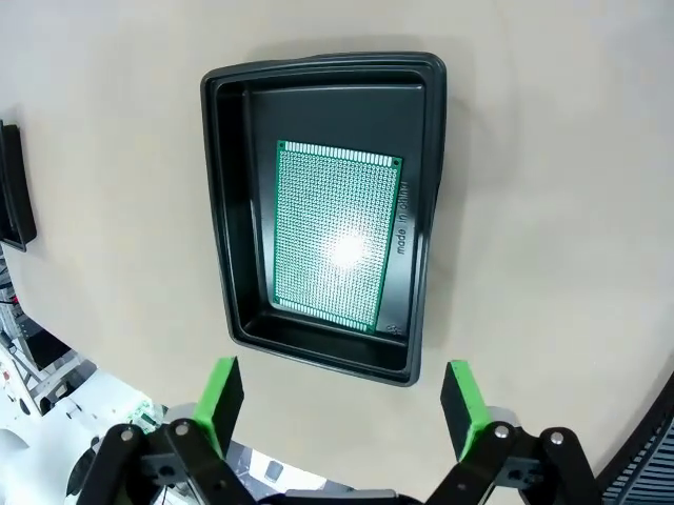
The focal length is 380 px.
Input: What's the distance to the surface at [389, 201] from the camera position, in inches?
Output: 8.5 inches
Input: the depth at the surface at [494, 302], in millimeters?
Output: 218 millimeters
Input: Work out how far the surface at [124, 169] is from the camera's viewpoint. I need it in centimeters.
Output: 29.4 centimeters
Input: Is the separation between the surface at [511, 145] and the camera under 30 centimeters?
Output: Yes
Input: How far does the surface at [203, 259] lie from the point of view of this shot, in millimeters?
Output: 295 millimeters
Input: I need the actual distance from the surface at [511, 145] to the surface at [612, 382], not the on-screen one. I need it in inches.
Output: 7.0 inches
